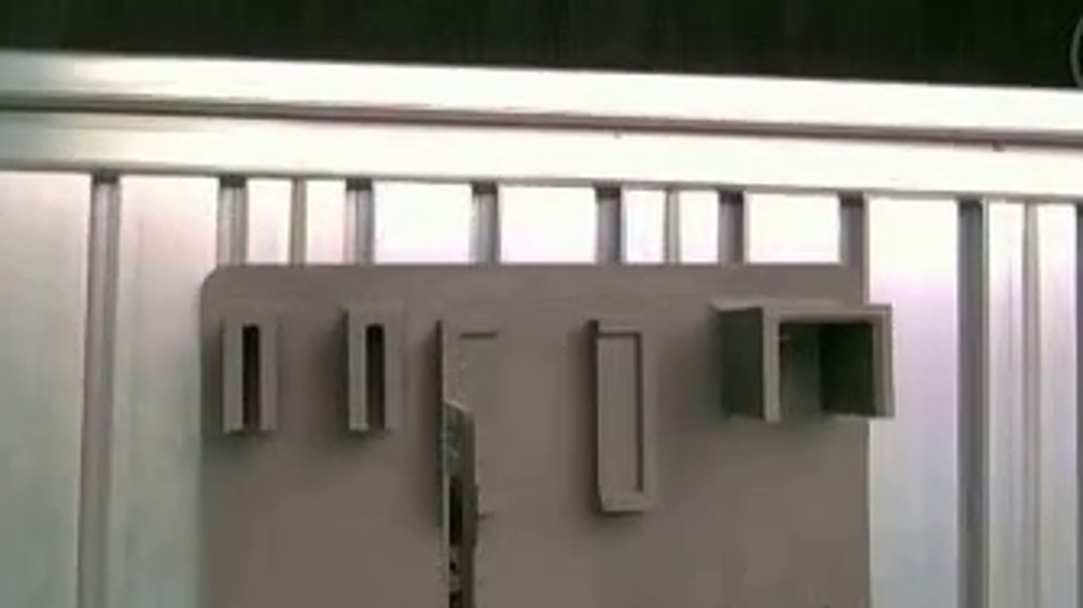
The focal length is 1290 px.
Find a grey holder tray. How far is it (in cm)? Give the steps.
Position in the image: (677, 415)
Edges: (205, 604), (868, 604)
Span in pixels = 868 - 205 = 663 px
Real span ≈ 20.5 cm
Distance = focal length * real span / span in pixels = 1290 * 20.5 / 663 = 39.9 cm
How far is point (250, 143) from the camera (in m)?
0.402
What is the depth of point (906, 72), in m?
1.241
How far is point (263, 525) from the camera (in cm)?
39.0
